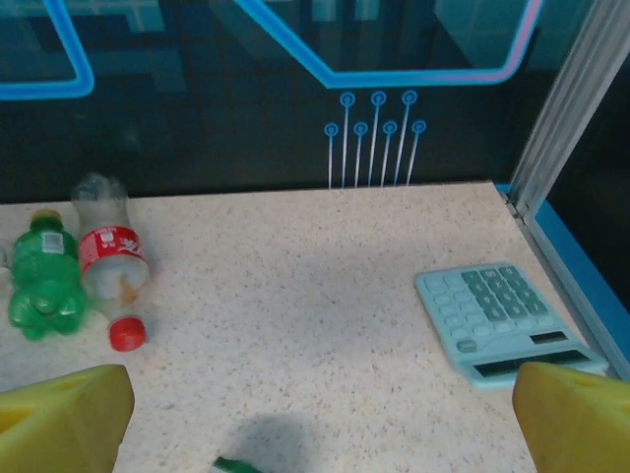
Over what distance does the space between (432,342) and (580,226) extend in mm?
260

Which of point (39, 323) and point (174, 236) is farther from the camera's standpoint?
point (174, 236)

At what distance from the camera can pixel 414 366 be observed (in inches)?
13.70

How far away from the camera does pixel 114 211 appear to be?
435 mm

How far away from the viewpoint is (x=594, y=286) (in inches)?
16.54

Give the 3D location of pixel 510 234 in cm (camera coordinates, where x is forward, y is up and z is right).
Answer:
(46.2, 0.8, 23.4)

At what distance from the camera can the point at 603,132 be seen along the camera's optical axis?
0.423 meters

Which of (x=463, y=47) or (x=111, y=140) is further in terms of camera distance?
(x=111, y=140)

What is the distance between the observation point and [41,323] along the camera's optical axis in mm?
352

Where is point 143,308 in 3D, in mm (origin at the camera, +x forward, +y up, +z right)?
(386, -69, -174)

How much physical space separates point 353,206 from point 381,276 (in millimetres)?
114

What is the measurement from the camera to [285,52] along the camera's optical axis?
40.6 cm

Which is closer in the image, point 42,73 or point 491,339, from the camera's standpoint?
point 491,339

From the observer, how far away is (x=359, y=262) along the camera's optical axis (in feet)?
1.411

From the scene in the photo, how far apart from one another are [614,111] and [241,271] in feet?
1.425

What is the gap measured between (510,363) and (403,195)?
255mm

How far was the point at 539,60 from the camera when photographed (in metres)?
0.424

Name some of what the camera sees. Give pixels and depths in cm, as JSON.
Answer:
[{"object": "pale calculator", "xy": [502, 327], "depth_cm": 34.8}, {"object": "red-capped bottle", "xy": [110, 274], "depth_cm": 35.8}, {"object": "green bottle", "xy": [44, 286], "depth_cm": 34.5}]
